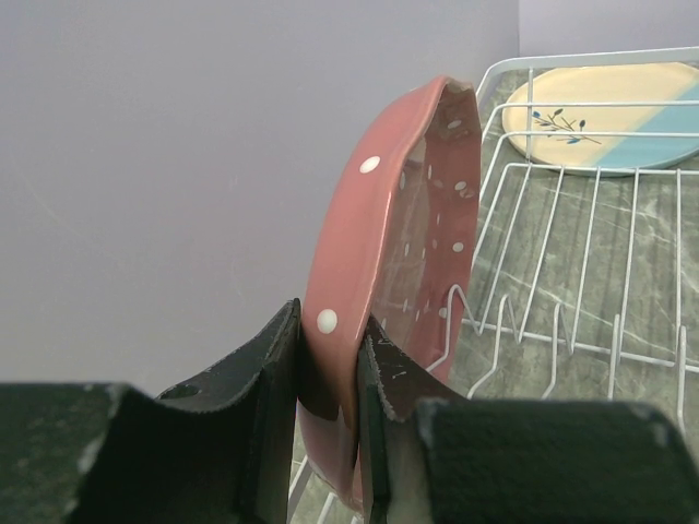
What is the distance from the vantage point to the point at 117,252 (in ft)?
0.645

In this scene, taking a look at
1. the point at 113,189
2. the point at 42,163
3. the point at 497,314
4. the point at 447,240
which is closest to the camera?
the point at 42,163

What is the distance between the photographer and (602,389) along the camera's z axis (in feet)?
0.936

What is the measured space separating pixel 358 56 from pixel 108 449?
1.059 ft

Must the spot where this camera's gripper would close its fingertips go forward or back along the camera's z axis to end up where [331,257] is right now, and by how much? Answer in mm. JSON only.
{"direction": "back", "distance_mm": 28}

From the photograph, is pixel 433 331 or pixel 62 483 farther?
pixel 433 331

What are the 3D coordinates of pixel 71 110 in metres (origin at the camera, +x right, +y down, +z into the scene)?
(-0.110, -0.061, 0.168)

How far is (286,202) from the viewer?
0.281 meters

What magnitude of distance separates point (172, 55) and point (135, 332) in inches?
5.29

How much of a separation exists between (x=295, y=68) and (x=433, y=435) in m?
0.268

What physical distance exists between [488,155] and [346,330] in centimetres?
41.2

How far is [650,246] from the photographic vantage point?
343mm

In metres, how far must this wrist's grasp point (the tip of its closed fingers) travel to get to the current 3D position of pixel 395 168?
0.056

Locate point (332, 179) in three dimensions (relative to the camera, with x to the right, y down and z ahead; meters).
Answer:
(-0.011, -0.063, 0.315)

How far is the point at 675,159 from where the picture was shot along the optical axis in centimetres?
38.3

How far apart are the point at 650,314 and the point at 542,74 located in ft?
1.136

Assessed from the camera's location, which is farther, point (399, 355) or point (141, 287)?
point (141, 287)

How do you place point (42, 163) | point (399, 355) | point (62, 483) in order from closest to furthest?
point (62, 483) → point (399, 355) → point (42, 163)

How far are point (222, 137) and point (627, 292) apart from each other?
0.309m

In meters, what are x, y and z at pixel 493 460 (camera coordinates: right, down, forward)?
(0.011, 0.014, 0.031)

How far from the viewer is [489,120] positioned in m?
0.500

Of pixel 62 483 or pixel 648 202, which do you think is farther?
pixel 648 202

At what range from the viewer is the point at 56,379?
0.186 metres

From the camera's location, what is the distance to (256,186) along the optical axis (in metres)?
0.257

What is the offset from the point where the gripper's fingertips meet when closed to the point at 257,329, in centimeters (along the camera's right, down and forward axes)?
(-5.4, 2.5, 13.5)

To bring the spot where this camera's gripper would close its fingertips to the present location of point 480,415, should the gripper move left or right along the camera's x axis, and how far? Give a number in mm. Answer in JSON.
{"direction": "right", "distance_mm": 16}

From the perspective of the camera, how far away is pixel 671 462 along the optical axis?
3.0 cm
